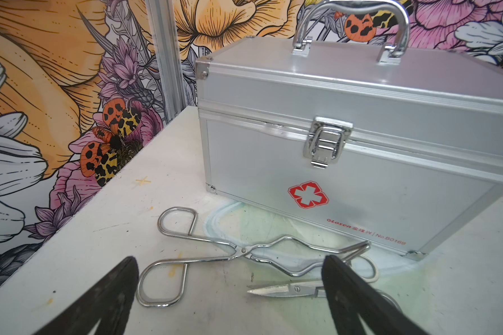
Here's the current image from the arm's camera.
- How far away is the silver metal case at pixel (x=348, y=142) from the hand's fingertips?
Options: 0.267 meters | 0.131 meters | 0.064 meters
- 0.131 meters
